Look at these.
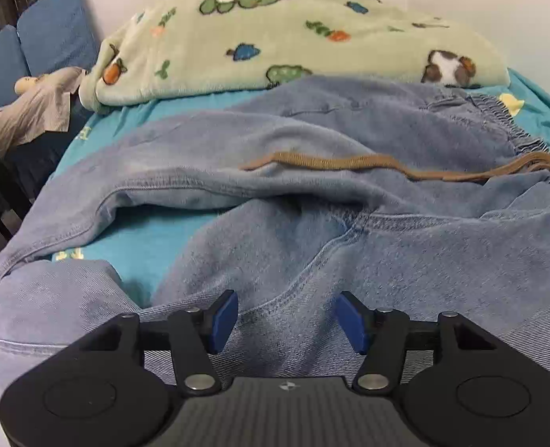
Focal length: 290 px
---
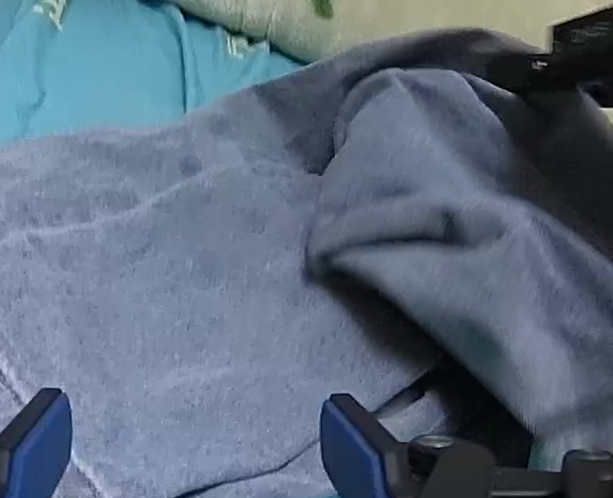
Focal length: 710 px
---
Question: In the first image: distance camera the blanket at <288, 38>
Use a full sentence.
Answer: The camera sees the blanket at <288, 38> at a depth of 43.7cm.

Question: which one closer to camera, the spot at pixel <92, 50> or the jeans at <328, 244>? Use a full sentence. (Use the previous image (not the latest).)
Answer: Of the spot at pixel <92, 50> and the jeans at <328, 244>, the shallower in depth is the jeans at <328, 244>.

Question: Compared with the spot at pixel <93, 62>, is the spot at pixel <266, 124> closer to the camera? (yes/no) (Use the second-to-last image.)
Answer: Yes.

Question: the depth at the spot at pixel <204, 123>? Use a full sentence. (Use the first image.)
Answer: The scene depth at the spot at pixel <204, 123> is 33.4cm.

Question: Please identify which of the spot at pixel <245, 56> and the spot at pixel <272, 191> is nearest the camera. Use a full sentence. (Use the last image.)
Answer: Looking at the spot at pixel <245, 56> and the spot at pixel <272, 191>, what sits nearer the lens is the spot at pixel <272, 191>.

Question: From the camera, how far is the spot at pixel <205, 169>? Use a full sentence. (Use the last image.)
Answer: From the lens, the spot at pixel <205, 169> is about 36.9cm away.

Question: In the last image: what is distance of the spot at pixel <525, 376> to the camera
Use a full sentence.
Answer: Seen from the camera, the spot at pixel <525, 376> lies at a depth of 25.9cm.

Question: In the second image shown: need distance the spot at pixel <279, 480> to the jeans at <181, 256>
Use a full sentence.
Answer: Taking depth into account, the spot at pixel <279, 480> and the jeans at <181, 256> are 12.3cm apart.

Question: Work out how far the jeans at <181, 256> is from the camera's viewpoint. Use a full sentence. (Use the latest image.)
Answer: The jeans at <181, 256> are at a depth of 32.5cm.

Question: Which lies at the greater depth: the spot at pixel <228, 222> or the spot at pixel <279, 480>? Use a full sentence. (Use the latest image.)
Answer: When the spot at pixel <228, 222> and the spot at pixel <279, 480> are compared by camera distance, the farther is the spot at pixel <228, 222>.

